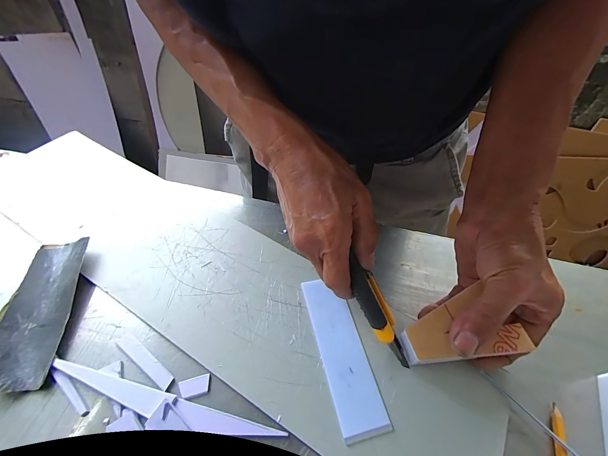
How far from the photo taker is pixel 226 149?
3.568ft

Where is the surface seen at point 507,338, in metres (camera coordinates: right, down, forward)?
(0.151, 0.082, 0.222)

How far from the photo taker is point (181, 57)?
285 mm

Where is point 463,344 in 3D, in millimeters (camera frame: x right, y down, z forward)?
(115, 83, 214)

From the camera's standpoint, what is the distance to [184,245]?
32.4 cm

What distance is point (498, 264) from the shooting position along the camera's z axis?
223 millimetres

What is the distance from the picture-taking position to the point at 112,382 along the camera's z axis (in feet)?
0.78

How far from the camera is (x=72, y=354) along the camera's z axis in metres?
0.25

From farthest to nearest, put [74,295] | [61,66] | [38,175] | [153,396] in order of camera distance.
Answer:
[61,66]
[38,175]
[74,295]
[153,396]

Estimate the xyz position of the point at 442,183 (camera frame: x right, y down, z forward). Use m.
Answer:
(0.201, -0.064, 0.433)

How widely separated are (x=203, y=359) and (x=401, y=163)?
13.61 inches

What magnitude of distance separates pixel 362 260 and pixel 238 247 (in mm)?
142

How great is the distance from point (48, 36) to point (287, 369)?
1402mm

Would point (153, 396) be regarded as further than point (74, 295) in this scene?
No

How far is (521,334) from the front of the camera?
221 millimetres

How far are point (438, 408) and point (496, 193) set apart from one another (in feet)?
0.59

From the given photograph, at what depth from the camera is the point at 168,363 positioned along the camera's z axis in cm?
25.1

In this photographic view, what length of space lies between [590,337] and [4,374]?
529 mm

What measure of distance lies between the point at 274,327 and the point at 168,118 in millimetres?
987

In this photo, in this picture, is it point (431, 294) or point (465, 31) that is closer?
point (465, 31)

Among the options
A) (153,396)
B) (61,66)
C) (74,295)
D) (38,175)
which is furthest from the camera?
(61,66)

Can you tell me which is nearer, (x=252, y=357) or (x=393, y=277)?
(x=252, y=357)

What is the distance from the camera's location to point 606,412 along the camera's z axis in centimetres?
24.5
